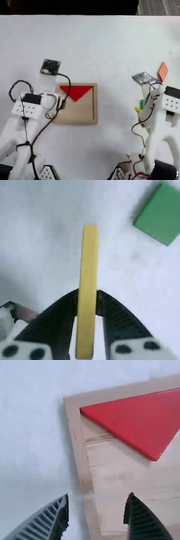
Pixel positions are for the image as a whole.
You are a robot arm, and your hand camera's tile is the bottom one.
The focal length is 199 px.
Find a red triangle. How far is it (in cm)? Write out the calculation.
Position in the image: (145, 419)
Edges: (144, 394), (156, 460)
Size in pixels = √((156 − 144)² + (460 − 394)²) = 67 px
True size ≈ 4.8 cm
Distance from the camera = focal length × true size ÷ size in pixels = 199 × 4.8 ÷ 67 = 14.3 cm
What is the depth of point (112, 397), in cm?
14.2
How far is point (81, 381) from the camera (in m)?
0.15
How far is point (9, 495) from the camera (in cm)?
15.7
